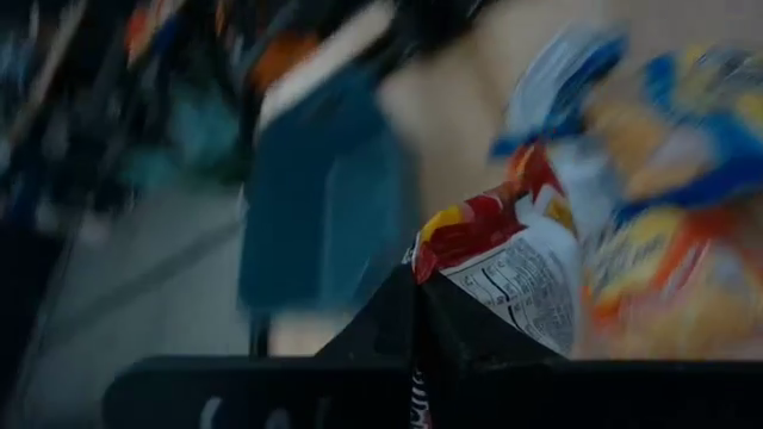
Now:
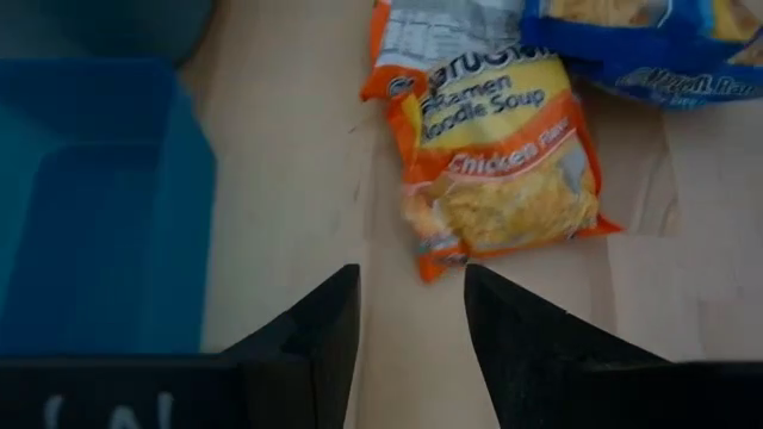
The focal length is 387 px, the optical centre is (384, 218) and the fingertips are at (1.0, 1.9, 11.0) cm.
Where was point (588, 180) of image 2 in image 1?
[748, 278]
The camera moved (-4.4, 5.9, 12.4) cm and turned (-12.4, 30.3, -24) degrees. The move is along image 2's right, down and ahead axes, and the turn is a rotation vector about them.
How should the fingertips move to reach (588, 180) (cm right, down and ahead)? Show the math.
In image 1: (748, 278)
Lens distortion: small
With the camera's turn undone = (748, 278) rotated by (12.4, -30.3, 24) degrees = (448, 259)
Shift in x = 448 - 588 = -140 px
Pixels from centre = 448 - 384 = 64 px
Depth = (focal length * move right - pixels from centre * move ahead) / shift = (387 * (-4.4) - 64 * 12.4) / (-140) = (-1702.8 - 793.6) / (-140) = -2496.4 / (-140) = 17.8 cm
Right of the camera = (x - centre x) * depth / focal length = (588 - 384) * 17.8 / 387 = 9.4 cm
Down from the camera = (y - centre y) * depth / focal length = (180 - 218) * 17.8 / 387 = -1.7 cm
Offset = (right, down, depth) - fingertips = (9.4, -1.7, 17.8) - (1.0, 1.9, 11.0) = (8.4, -3.6, 6.8) cm
Between the fingers? no
